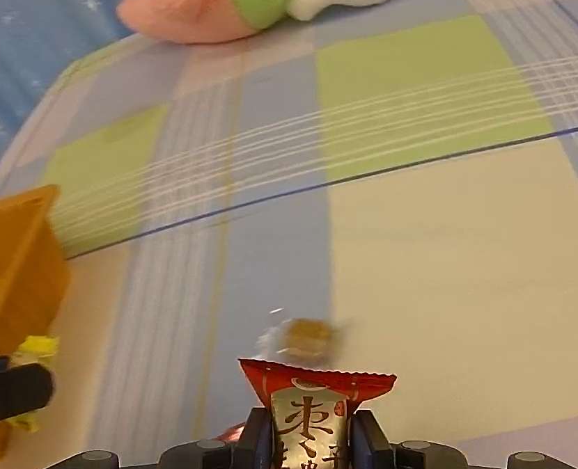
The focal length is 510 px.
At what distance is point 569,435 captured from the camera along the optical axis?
0.587 ft

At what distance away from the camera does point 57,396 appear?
299 millimetres

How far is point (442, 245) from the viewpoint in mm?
266

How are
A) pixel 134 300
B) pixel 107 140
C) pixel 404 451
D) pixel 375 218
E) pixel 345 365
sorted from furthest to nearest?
pixel 107 140
pixel 134 300
pixel 375 218
pixel 345 365
pixel 404 451

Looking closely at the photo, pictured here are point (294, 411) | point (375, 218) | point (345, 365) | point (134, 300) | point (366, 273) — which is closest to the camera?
point (294, 411)

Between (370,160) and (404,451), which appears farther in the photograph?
(370,160)

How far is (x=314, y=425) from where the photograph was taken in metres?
0.13

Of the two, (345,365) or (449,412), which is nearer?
(449,412)

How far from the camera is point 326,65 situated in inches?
16.70

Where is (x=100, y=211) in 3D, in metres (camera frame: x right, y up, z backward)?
(-0.155, 0.021, -0.410)

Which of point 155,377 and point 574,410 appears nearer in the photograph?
point 574,410

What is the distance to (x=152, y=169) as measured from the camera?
1.371 feet

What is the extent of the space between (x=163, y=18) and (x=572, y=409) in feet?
1.66

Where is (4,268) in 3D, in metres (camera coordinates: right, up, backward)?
(-0.245, -0.023, -0.402)

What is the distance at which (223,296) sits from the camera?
300mm

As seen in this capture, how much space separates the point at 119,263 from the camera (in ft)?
1.18

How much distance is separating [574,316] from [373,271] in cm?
10.7

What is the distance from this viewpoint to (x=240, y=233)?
0.33 metres

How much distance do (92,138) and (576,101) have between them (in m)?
0.44

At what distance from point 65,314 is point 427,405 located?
260mm

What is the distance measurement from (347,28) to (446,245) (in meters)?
0.28

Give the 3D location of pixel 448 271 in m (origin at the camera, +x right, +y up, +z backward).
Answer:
(0.081, -0.018, -0.255)

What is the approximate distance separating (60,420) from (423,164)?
0.27 meters
